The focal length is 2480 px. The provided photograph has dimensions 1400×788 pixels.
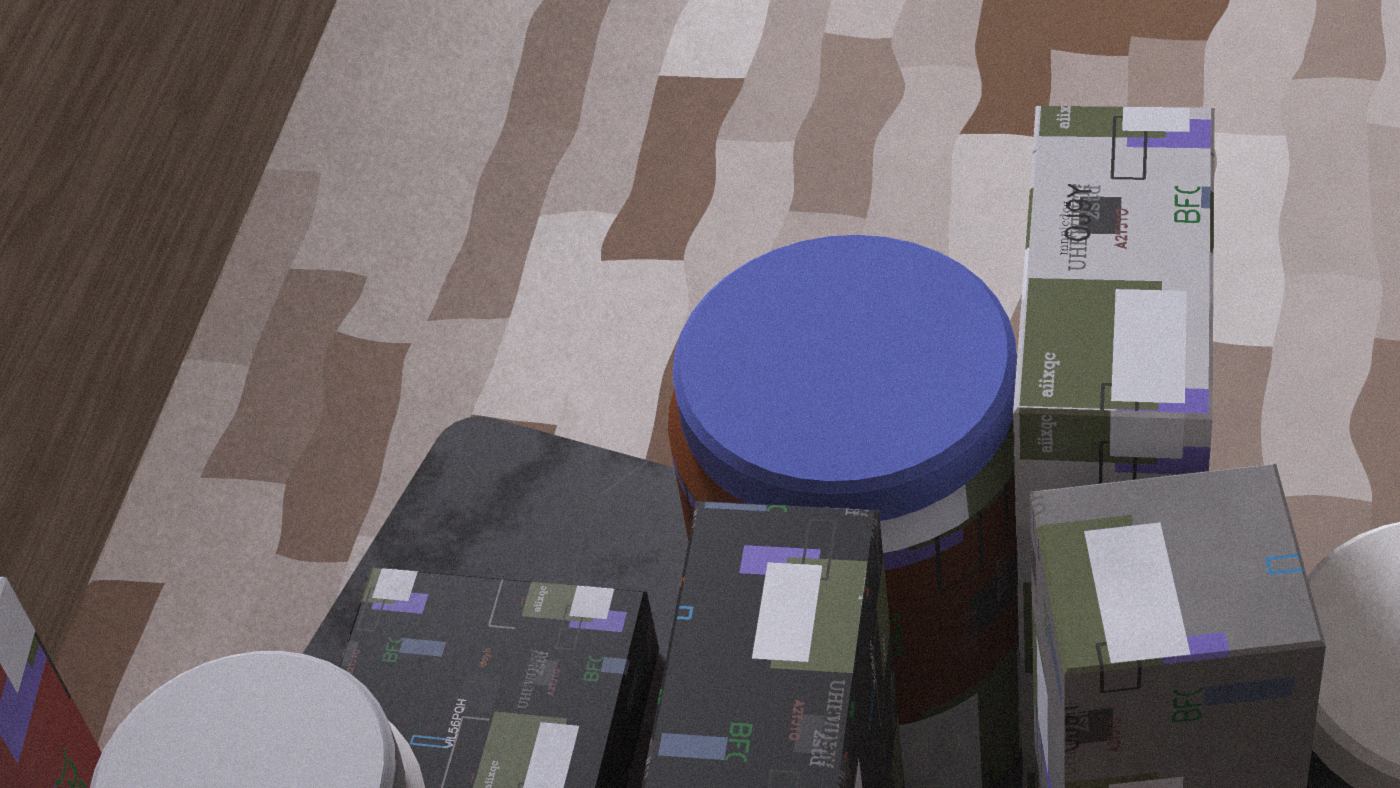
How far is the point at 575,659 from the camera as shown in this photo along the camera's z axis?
0.644 meters

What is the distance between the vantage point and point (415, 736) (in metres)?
0.634

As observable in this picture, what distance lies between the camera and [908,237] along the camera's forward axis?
2.521 feet

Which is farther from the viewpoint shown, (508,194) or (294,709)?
(508,194)

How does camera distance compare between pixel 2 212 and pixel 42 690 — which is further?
pixel 2 212

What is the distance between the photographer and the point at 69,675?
694 millimetres

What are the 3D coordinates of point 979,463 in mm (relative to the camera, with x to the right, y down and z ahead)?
(61, 15, 540)

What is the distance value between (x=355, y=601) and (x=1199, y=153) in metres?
0.298

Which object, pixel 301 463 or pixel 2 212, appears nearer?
pixel 301 463

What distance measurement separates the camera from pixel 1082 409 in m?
0.466

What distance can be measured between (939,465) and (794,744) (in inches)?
4.05

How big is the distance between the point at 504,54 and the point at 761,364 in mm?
324

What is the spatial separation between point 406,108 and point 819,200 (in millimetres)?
150

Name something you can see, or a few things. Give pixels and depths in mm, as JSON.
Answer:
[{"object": "jar", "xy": [891, 432], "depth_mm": 535}]

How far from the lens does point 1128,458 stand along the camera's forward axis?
474 millimetres

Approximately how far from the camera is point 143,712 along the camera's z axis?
51.9 cm

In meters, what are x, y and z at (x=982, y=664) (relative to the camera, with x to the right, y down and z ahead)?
(0.067, 0.064, 0.588)

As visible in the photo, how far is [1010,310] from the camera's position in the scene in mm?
744
